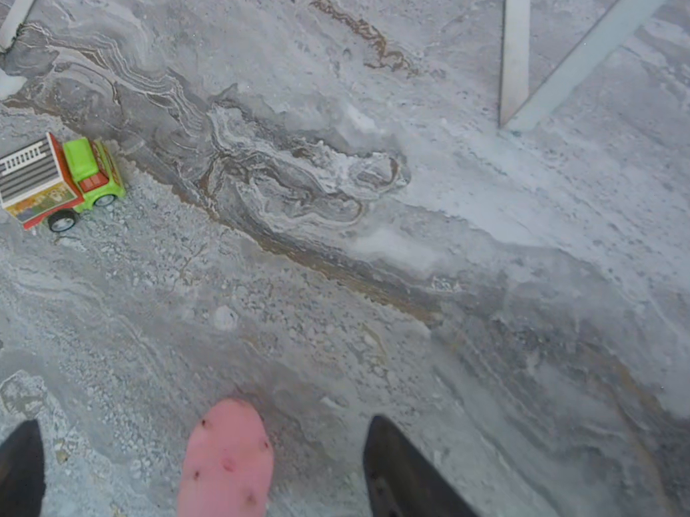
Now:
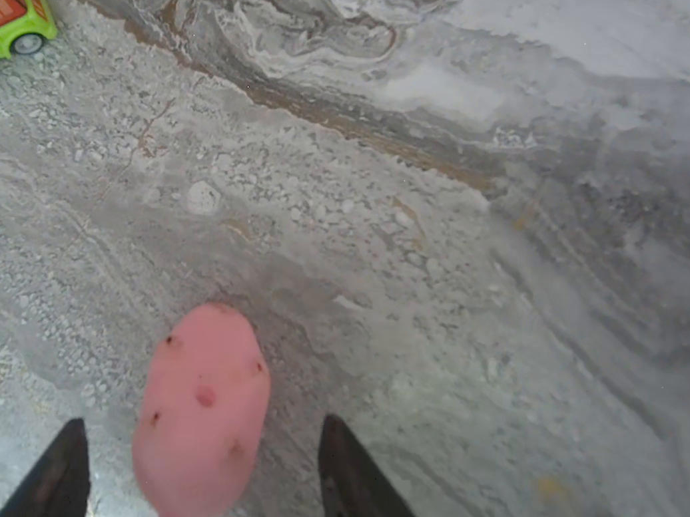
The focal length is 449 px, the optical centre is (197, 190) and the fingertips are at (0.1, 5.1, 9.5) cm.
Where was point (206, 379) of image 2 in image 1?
[229, 452]
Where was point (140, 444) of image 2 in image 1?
[183, 496]
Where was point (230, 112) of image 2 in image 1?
[246, 255]
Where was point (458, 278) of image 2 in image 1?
[410, 387]
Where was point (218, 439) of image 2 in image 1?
[238, 493]
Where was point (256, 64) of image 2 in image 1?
[264, 221]
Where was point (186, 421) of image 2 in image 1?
[215, 481]
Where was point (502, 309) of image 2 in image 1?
[442, 412]
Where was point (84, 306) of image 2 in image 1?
[135, 397]
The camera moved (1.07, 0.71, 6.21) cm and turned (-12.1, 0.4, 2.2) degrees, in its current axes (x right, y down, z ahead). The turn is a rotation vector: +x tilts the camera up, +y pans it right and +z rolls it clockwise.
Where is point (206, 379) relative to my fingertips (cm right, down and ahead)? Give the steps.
Same point in image 1: (229, 452)
Lens distortion: small, but non-square pixels can throw off triangulation
Estimated depth: about 10.4 cm
Right of the camera: about 0.2 cm
Down from the camera: about 4.1 cm
From the fingertips = (right, down, depth) - fingertips = (0.2, 4.1, 10.4) - (0.1, 5.1, 9.5) = (0.1, -1.0, 0.9) cm
Is that point where the fingertips would close? maybe
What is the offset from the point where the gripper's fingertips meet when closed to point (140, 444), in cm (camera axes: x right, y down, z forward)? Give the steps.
Same point in image 1: (183, 496)
Lens distortion: small, but non-square pixels can throw off triangulation
Estimated depth: about 9.9 cm
Right of the camera: about -1.3 cm
Down from the camera: about 5.2 cm
From the fingertips = (right, down, depth) - fingertips = (-1.3, 5.2, 9.9) - (0.1, 5.1, 9.5) = (-1.4, 0.1, 0.4) cm
Is that point where the fingertips would close? yes
